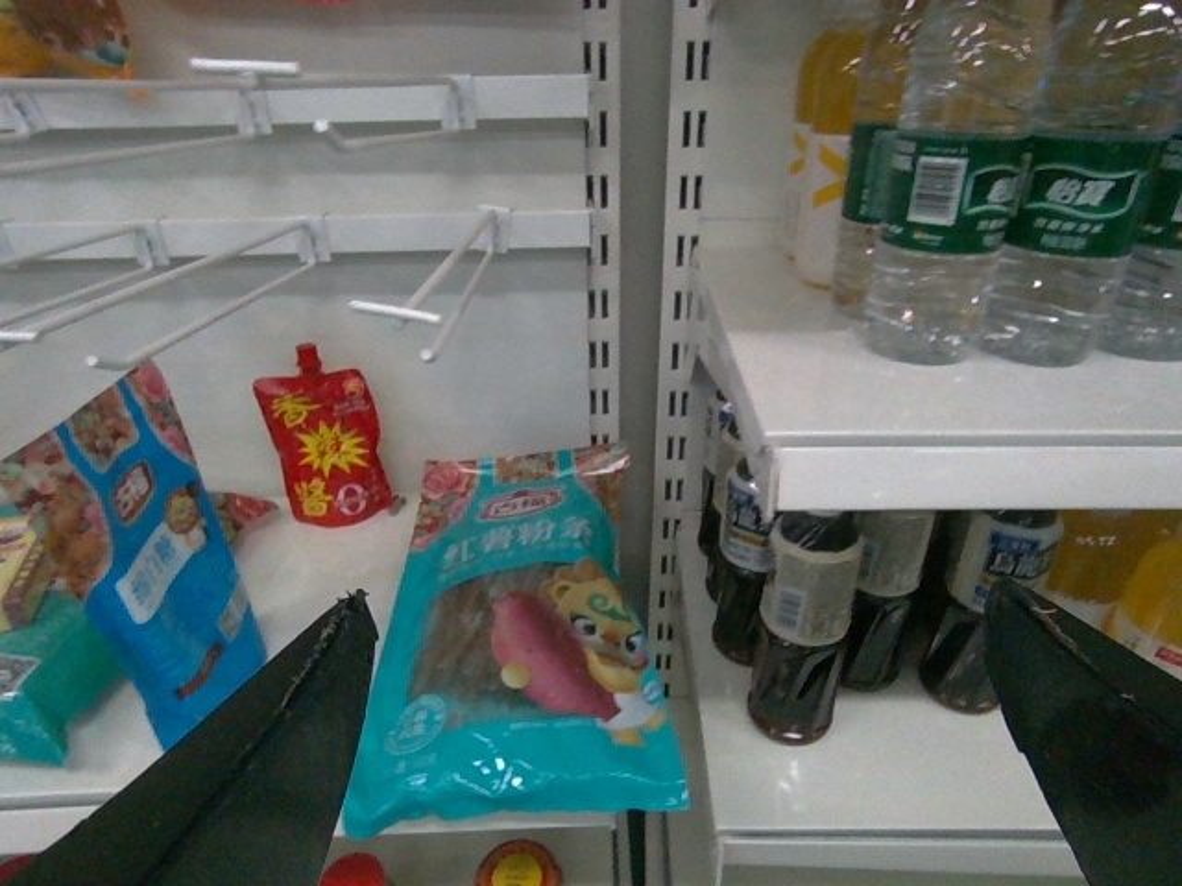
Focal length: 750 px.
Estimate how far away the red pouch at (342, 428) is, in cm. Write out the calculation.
Real size ≈ 9.2 cm
Endpoints: (278, 449), (377, 418)
Size in the image = √((377 − 278)² + (449 − 418)²) = 104 px
Depth = focal length × real size ÷ size in the image = 750 × 9.2 ÷ 104 = 66.3 cm
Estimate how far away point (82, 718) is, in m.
0.502
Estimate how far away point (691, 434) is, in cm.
74.2
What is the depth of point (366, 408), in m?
0.665
